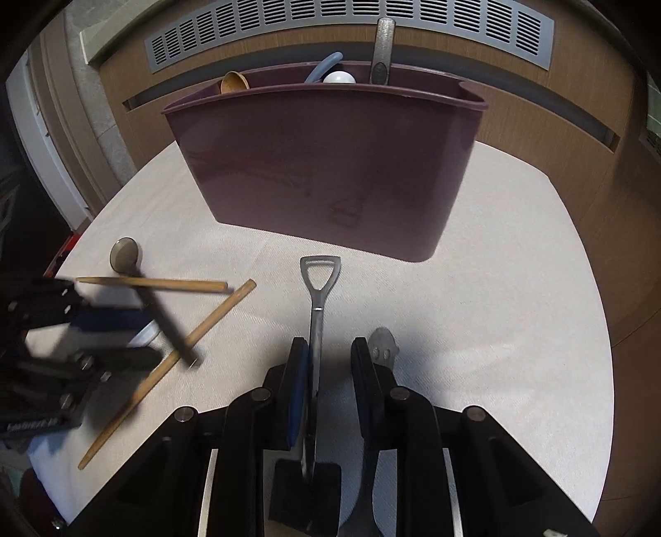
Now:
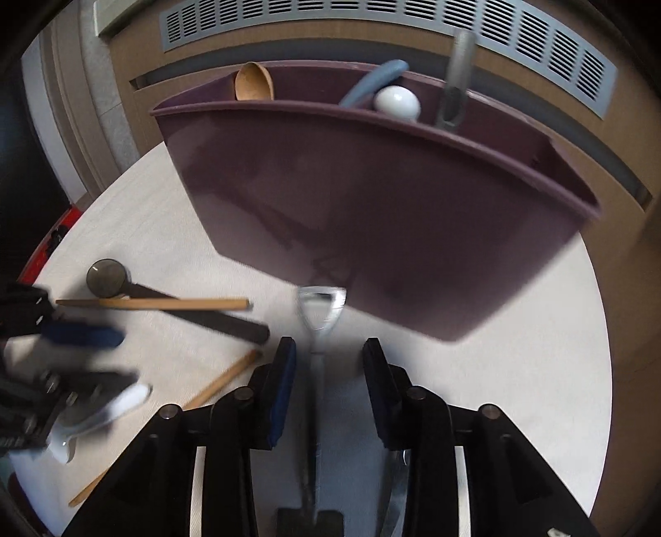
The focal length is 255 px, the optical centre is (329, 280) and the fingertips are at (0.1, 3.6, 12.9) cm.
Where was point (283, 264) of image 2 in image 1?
[272, 219]
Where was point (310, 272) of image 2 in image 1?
[295, 221]
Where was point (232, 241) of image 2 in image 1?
[229, 209]
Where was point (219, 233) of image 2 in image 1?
[218, 205]
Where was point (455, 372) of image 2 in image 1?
[426, 290]
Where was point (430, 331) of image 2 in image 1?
[398, 254]
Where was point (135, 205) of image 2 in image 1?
[142, 204]
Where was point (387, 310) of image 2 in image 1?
[357, 240]
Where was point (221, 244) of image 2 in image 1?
[220, 213]
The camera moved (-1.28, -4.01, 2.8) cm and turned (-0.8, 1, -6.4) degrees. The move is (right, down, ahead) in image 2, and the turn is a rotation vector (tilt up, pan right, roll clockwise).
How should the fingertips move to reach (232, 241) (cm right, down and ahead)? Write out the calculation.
Match in image 1: (229, 209)
Lens distortion: too large to triangulate
Depth by eye: about 13.7 cm
Right of the camera: about -5.5 cm
Down from the camera: about -2.3 cm
From the fingertips = (right, down, depth) - fingertips = (-5.5, -2.3, 13.7) - (0.1, 3.6, 12.9) = (-5.6, -5.9, 0.8) cm
Would the fingertips close on that exact spot? no
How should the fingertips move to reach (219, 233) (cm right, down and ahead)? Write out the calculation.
Match in image 1: (218, 205)
Lens distortion: too large to triangulate
Depth by eye: about 13.8 cm
Right of the camera: about -6.5 cm
Down from the camera: about -2.8 cm
From the fingertips = (right, down, depth) - fingertips = (-6.5, -2.8, 13.8) - (0.1, 3.6, 12.9) = (-6.6, -6.4, 0.9) cm
Would the fingertips close on that exact spot? no
